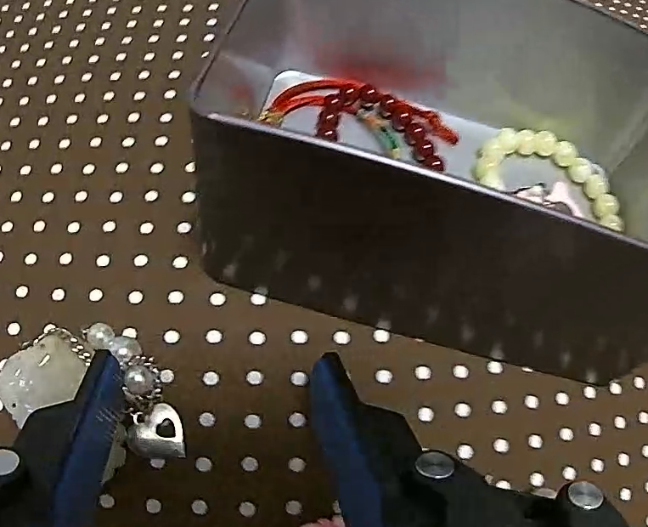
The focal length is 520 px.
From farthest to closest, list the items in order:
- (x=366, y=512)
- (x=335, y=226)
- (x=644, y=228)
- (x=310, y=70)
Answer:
(x=310, y=70) → (x=644, y=228) → (x=335, y=226) → (x=366, y=512)

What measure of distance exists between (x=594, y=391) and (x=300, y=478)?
99mm

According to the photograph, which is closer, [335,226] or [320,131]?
[335,226]

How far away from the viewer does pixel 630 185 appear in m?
0.172

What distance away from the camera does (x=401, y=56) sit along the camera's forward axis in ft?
0.577

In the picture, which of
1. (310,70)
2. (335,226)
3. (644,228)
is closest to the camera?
(335,226)

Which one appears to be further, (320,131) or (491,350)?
(320,131)

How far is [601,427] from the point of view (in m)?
0.148

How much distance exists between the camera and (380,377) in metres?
0.146

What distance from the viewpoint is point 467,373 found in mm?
150

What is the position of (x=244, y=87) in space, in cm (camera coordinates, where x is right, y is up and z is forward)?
(-2.1, 4.9, 13.8)

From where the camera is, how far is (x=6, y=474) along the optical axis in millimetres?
66

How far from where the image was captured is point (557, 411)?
148 millimetres

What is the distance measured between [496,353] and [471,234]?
0.196 feet

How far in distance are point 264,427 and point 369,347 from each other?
38 mm

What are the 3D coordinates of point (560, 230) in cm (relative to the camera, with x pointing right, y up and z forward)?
(4.7, 0.6, 9.6)

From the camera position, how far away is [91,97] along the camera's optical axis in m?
0.179

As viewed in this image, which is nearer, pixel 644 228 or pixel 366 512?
pixel 366 512

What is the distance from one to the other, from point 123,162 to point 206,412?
90 mm

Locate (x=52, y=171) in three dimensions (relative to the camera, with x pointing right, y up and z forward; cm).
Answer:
(-9.3, 3.2, 16.1)

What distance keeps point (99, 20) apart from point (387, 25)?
130 mm

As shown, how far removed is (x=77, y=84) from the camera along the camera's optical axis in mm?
181

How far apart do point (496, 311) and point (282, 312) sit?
6.0cm
